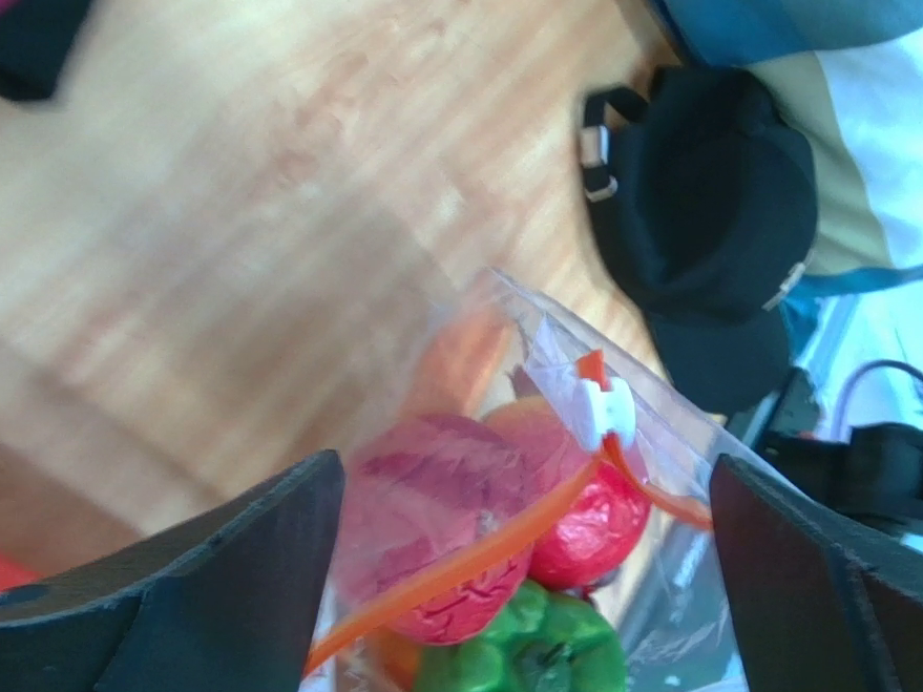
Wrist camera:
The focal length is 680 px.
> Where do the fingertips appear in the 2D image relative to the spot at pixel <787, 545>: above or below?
above
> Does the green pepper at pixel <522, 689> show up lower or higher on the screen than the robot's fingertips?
lower
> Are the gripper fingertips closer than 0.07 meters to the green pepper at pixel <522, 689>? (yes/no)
no
